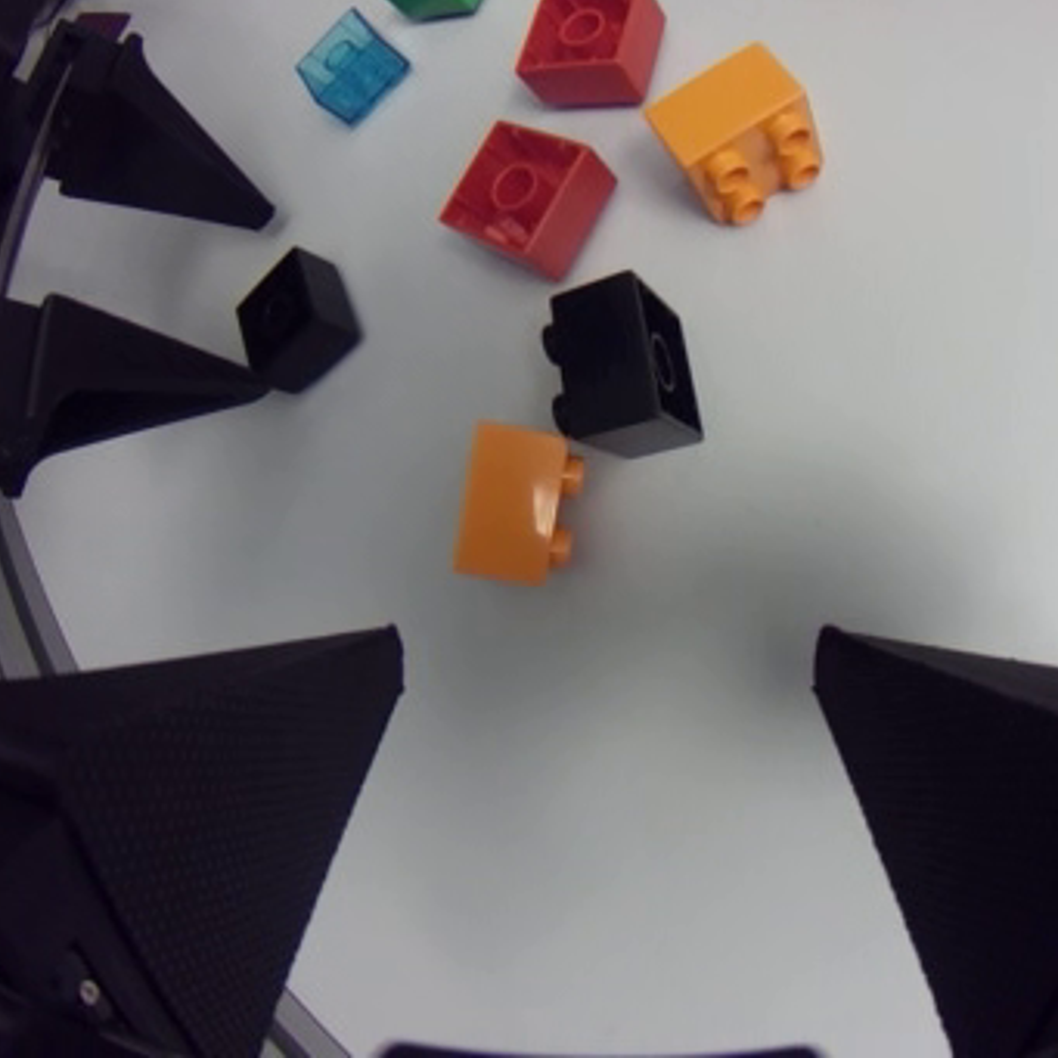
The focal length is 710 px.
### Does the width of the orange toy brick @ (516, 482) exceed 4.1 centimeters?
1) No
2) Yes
1)

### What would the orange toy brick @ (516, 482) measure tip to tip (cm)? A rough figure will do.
3 centimeters

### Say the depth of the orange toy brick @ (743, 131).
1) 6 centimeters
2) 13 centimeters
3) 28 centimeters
2)

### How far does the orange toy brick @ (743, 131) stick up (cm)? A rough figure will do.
3 centimeters

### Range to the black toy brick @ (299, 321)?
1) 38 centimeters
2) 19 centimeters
2)

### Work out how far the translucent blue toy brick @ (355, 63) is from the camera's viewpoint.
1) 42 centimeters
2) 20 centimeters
2)

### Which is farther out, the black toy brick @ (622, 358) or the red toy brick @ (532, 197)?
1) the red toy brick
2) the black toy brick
1)

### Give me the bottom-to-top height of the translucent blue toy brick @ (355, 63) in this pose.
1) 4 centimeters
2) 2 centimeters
2)

